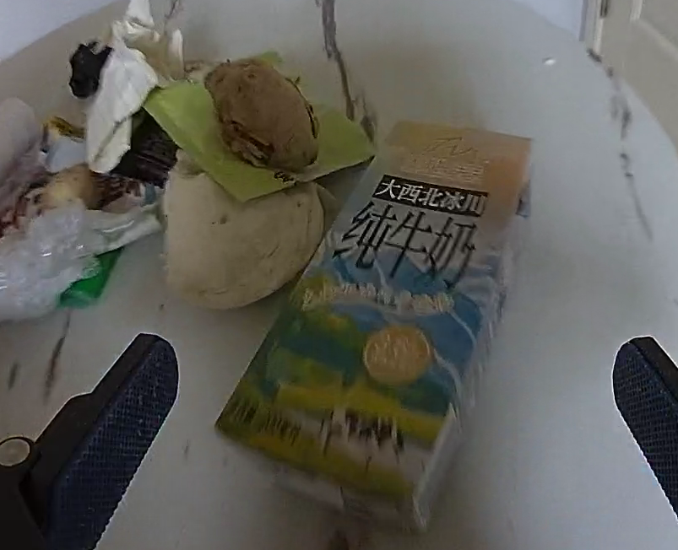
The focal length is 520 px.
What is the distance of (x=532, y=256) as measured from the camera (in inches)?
6.63

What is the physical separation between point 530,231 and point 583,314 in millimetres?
38

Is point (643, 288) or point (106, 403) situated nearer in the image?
point (106, 403)

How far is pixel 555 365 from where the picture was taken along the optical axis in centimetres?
14.4

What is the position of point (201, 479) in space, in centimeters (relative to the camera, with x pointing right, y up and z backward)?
(-4.1, -6.1, -14.3)

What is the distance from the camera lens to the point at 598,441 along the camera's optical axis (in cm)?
12.7

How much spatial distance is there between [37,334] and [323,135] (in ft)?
0.47

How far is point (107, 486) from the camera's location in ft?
0.26

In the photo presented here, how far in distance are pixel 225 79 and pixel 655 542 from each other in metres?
0.20

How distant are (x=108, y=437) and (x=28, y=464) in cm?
1.6

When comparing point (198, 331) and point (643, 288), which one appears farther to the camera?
point (198, 331)

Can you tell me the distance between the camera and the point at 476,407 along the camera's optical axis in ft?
0.47

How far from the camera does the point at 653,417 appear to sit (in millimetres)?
84

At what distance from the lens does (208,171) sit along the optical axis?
6.70 inches

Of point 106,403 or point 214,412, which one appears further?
point 214,412

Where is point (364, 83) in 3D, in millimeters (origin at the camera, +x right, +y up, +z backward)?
(12, 94, -245)

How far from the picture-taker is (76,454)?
0.07 meters
